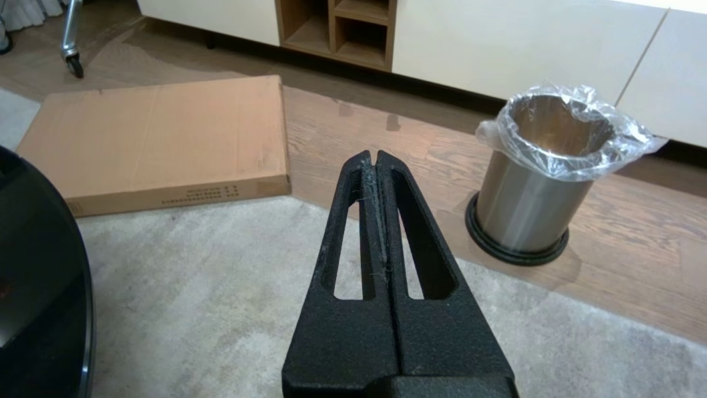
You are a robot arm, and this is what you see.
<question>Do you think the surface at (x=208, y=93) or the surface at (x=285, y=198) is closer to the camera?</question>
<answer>the surface at (x=285, y=198)</answer>
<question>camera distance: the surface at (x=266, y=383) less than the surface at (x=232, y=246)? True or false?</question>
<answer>true</answer>
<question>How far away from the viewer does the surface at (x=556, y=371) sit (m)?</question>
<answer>roughly 0.822 metres</answer>
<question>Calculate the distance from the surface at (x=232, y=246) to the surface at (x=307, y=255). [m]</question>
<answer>roughly 0.182 metres</answer>
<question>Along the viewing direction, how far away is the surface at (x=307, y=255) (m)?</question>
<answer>roughly 0.988 metres</answer>
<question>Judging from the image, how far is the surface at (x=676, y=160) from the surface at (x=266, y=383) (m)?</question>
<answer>roughly 1.206 metres</answer>
